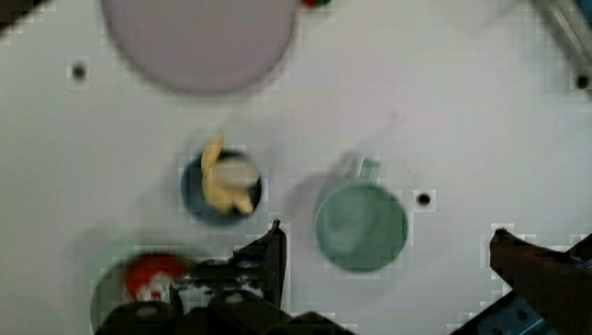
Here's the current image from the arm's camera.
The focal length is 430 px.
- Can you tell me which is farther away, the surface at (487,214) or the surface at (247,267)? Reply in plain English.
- The surface at (487,214) is further away.
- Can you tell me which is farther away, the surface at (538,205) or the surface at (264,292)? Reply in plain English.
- The surface at (538,205) is further away.
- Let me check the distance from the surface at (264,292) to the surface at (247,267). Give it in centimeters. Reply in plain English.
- Around 1.3 cm, point to point.
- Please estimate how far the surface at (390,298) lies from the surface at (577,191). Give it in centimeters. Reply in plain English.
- Around 27.9 cm, point to point.
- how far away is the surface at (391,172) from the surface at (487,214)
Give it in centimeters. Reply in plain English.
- Looks like 13.6 cm.
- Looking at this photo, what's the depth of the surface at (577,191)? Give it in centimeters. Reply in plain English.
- 56.0 cm or so.
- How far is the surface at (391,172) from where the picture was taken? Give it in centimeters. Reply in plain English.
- Looks like 57.9 cm.
